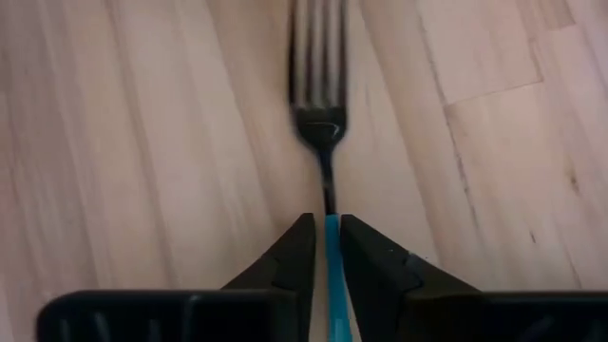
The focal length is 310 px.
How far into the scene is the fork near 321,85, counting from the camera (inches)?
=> 4.2
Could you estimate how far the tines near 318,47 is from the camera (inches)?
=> 4.3
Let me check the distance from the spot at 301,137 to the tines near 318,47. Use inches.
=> 1.3
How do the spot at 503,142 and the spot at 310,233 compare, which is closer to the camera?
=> spot at 310,233
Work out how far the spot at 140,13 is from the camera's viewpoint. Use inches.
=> 4.3
